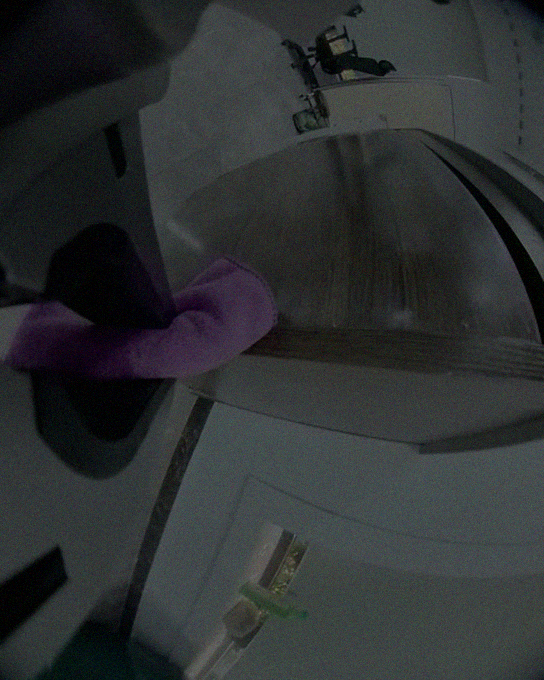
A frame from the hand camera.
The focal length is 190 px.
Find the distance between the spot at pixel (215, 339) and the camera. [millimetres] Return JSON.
{"answer_mm": 98}
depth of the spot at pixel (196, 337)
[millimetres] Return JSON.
{"answer_mm": 94}
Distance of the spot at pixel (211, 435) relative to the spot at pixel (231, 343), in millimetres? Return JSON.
{"answer_mm": 604}
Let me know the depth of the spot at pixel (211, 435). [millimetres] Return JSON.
{"answer_mm": 579}
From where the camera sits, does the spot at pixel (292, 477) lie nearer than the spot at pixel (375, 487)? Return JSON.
{"answer": false}
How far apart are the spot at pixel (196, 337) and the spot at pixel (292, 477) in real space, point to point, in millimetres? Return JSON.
{"answer_mm": 509}
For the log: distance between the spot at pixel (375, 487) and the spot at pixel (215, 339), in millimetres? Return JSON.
{"answer_mm": 524}
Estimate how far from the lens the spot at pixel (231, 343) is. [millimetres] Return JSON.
{"answer_mm": 103}
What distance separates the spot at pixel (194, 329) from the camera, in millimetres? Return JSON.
{"answer_mm": 95}
